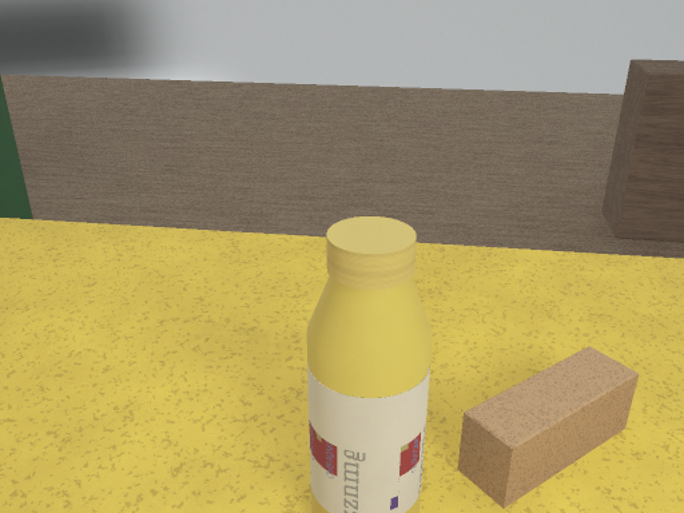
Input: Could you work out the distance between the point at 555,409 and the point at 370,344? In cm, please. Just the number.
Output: 10.9
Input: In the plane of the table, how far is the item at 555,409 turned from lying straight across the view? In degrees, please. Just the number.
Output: 35
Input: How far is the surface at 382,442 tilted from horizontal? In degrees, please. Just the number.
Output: 90
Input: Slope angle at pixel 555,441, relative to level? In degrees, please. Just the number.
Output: 90
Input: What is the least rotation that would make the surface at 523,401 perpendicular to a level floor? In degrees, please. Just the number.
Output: 90
